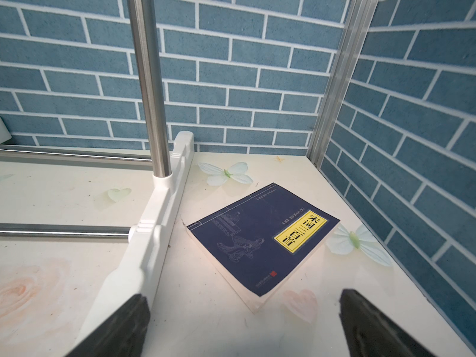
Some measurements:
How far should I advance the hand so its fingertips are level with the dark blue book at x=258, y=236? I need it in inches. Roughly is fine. 6 in.
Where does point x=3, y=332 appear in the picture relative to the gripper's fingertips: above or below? Below.
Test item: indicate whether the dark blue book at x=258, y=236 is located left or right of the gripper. Right.
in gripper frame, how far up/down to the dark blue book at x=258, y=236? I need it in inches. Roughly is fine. 4 in down.
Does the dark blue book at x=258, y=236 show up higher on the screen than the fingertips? Yes.
